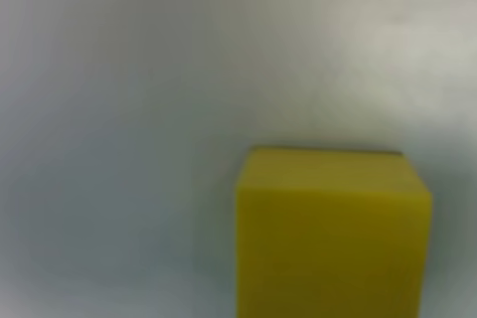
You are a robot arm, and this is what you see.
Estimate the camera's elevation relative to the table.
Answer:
15.3 cm
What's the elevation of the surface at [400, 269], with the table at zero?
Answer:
3.8 cm
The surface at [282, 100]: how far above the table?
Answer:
0.0 cm
